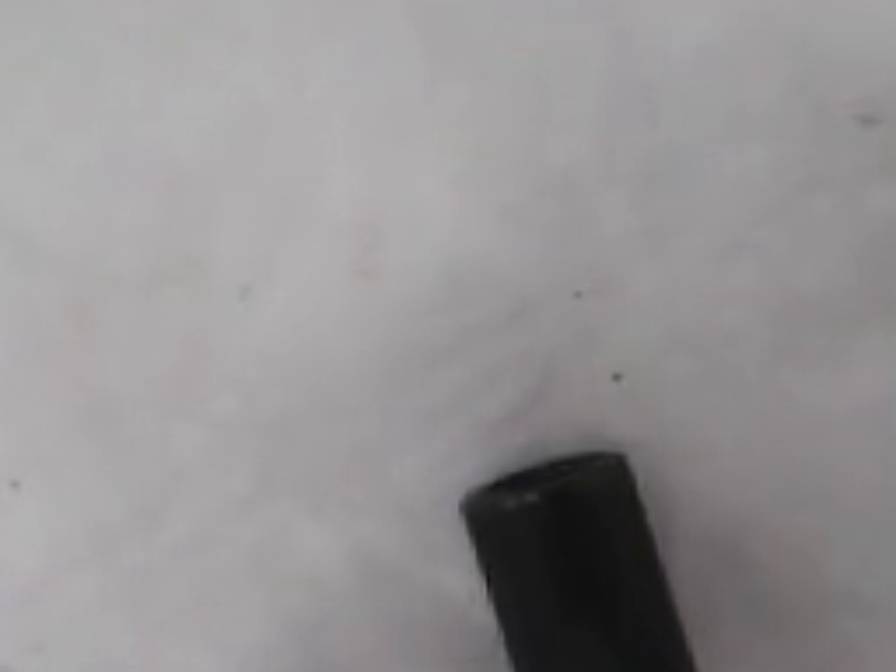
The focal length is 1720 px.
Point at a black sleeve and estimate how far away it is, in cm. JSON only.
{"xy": [593, 631], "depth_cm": 17.3}
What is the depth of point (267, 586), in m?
0.188
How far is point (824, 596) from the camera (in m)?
0.187
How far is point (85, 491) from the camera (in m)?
0.187
